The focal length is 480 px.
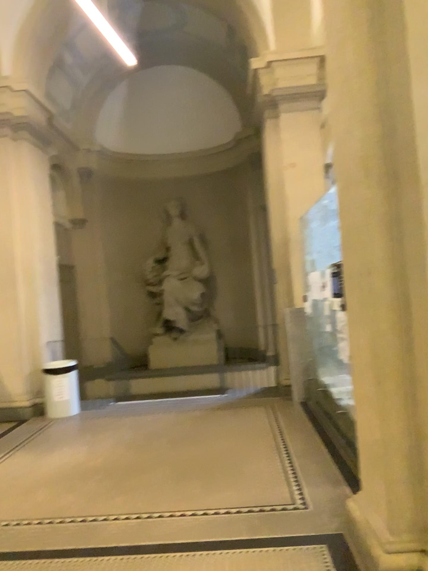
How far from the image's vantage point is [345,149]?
2482mm

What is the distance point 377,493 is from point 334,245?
1376 millimetres

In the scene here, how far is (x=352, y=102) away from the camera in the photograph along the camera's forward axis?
2.44 metres

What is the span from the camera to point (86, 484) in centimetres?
402

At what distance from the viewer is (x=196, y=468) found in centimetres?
419

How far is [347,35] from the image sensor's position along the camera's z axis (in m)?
2.44

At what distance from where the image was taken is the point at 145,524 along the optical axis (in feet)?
10.8

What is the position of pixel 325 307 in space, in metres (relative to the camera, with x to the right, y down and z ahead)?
(0.97, 0.25, 4.11)

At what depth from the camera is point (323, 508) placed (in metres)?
3.29

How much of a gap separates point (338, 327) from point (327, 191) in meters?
1.45

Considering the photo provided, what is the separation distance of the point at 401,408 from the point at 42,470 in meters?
3.43

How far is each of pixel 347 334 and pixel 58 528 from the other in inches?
95.3

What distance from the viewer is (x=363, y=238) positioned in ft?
7.86

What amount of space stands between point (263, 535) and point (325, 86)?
2.73 m

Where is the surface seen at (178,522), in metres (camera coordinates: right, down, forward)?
(-0.24, 1.67, 3.27)

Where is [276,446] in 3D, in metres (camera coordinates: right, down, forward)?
(0.61, 1.61, 4.59)

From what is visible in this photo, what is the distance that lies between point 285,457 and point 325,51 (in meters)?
3.31

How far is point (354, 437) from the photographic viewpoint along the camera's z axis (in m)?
2.58
